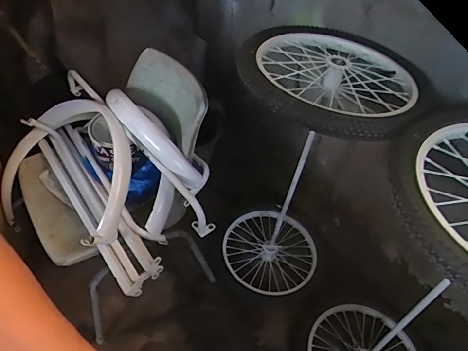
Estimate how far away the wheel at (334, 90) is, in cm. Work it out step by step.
Edges: (239, 48), (427, 110)
Real size ≈ 44.0 cm
Size in pixels = √((427 - 239)² + (110 - 48)²) = 198 px
Focal length ≈ 380 px
Distance = focal length · real size / size in pixels = 380 · 44.0 / 198 = 84.4 cm
